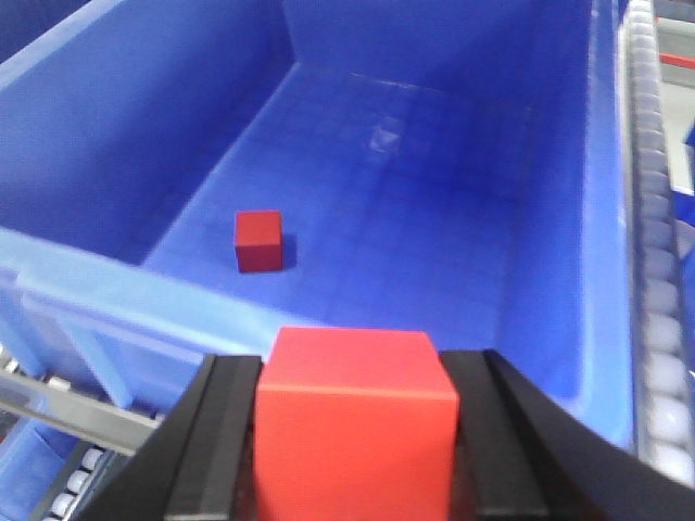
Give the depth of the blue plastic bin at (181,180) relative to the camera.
19.4 inches

